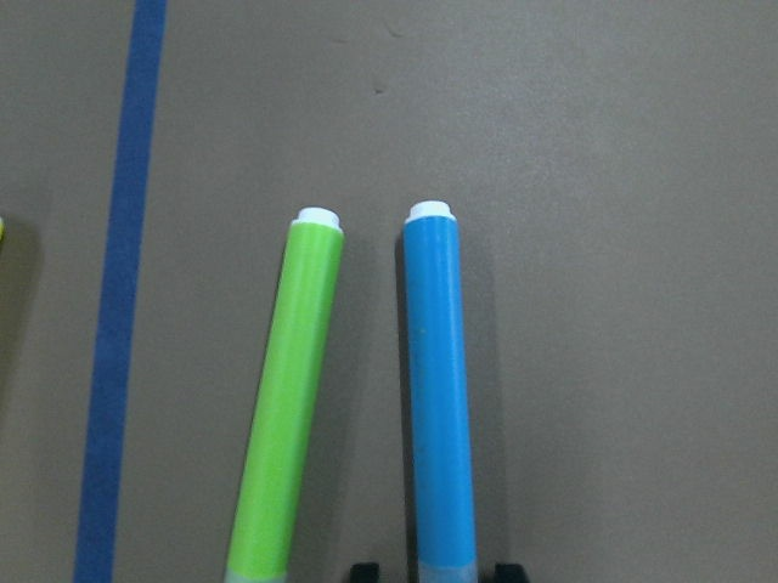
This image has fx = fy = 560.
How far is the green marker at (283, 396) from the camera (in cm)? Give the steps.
Real size ≈ 1.5 cm
Edge pixels: (258, 392), (315, 402)
Apparent size = √((315 - 258)² + (402 - 392)²) = 58 px
Distance from the camera = focal length · real size / apparent size = 560 · 1.5 / 58 = 14.5 cm
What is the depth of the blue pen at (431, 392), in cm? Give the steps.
Real size ≈ 1.5 cm
Edge pixels: (410, 393), (466, 391)
Apparent size = √((466 - 410)² + (393 - 391)²) = 56 px
Distance from the camera = focal length · real size / apparent size = 560 · 1.5 / 56 = 15.0 cm
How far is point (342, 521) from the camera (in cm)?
15.2
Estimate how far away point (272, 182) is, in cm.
16.8
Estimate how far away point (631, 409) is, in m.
0.160
